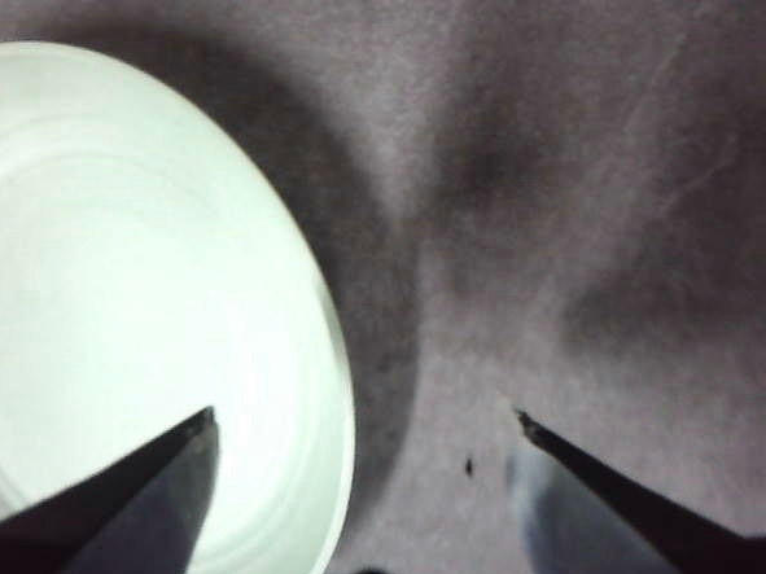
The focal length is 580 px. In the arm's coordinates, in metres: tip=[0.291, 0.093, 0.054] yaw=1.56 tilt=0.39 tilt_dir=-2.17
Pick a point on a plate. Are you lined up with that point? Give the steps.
Plate: pixel (131, 281)
Where the gripper would land: (407, 375)
Error right in the image ~ -0.093 m
Error up in the image ~ 0.025 m
Image right, in the arm's axes = (cos(yaw), sin(yaw)) = (cos(1.56), sin(1.56)) = (0.011, 1.000)
Image up, in the arm's axes = (-sin(yaw), cos(yaw)) = (-1.000, 0.011)
Move = error right * image right + error up * image up = -0.093 * (0.011, 1.000) + 0.025 * (-1.000, 0.011) = (-0.026, -0.093) m
New position = tip + move = (0.291, 0.093) + (-0.026, -0.093) = (0.265, 0.000) m
Length of the move = sqrt((-0.026)**2 + (-0.093)**2) = 0.097 m
Lined up (within 0.02 m)? 0.097 >= 0.02, so no
